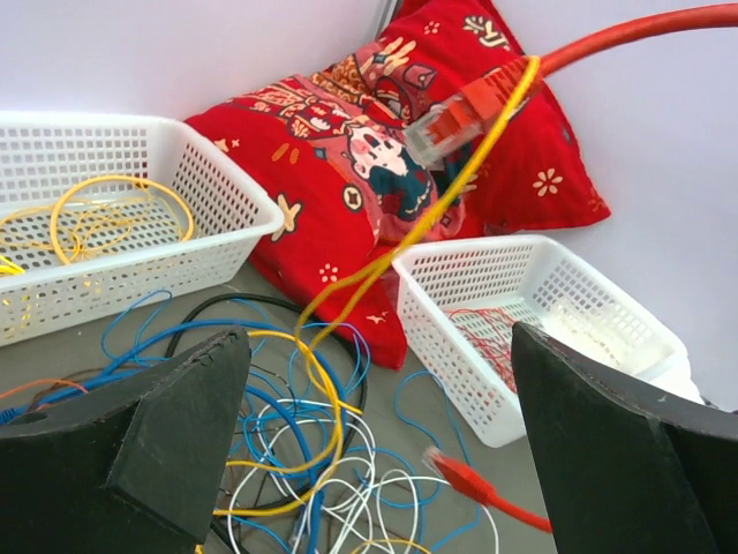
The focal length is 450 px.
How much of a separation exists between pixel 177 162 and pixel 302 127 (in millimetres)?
174

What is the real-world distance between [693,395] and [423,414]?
386 millimetres

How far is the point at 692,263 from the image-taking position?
0.667 meters

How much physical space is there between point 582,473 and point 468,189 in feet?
2.219

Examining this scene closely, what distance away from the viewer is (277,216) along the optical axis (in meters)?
0.500

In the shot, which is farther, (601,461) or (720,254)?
(720,254)

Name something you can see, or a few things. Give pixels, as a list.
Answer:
- yellow cable (413, 236)

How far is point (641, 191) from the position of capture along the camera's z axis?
0.684 metres

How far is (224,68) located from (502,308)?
54.3cm

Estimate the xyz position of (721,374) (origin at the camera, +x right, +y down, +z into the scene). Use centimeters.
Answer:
(53.4, 14.9, 68.6)

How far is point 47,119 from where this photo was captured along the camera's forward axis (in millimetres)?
496

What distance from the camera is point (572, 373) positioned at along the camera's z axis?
0.101m

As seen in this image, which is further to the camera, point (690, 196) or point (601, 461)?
point (690, 196)

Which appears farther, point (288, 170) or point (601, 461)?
point (288, 170)

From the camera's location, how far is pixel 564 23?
2.242ft

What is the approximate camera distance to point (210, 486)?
0.116 metres

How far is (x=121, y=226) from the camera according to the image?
1.782ft

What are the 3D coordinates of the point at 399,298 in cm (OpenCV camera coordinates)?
(3.0, 2.5, 54.6)
